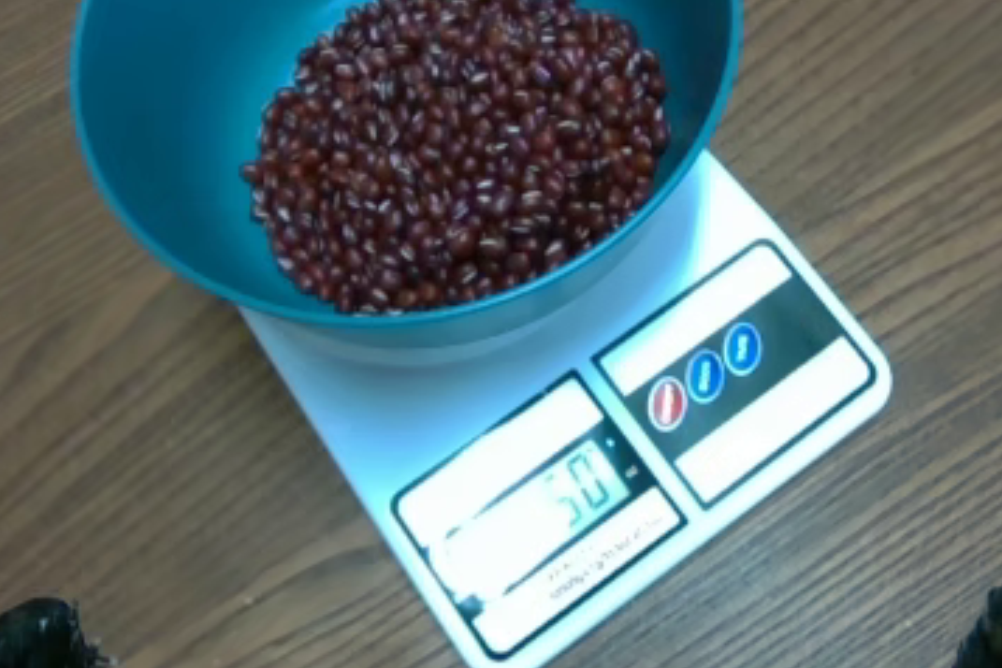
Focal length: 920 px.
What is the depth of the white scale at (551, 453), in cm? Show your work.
Actual size ≈ 15.2 cm
Opposite edges: (366, 507), (782, 230)
Apparent size = √((782 − 366)² + (507 − 230)²) = 500 px
Distance from the camera = focal length × actual size ÷ apparent size = 920 × 15.2 ÷ 500 = 28.0 cm
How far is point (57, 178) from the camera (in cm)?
33.9
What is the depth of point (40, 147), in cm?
34.5
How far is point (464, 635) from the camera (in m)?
0.255
